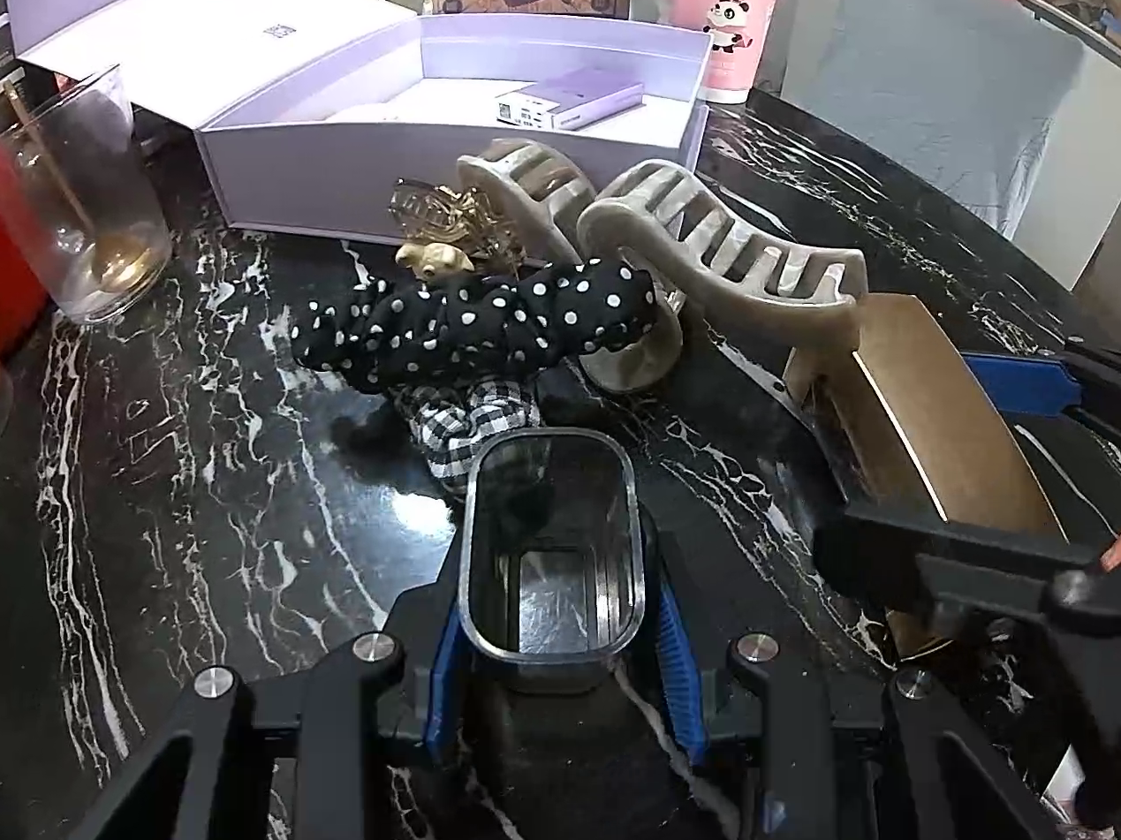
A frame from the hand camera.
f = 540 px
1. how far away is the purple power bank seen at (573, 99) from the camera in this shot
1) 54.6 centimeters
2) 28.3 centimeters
2) 28.3 centimeters
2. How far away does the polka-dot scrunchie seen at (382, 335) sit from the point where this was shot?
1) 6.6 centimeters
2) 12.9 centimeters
2) 12.9 centimeters
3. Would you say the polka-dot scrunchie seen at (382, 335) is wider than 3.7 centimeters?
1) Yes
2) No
2) No
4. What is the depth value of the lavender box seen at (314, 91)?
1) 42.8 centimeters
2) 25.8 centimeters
2) 25.8 centimeters
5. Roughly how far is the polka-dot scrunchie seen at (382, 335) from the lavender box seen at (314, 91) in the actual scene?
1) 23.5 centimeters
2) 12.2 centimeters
1) 23.5 centimeters
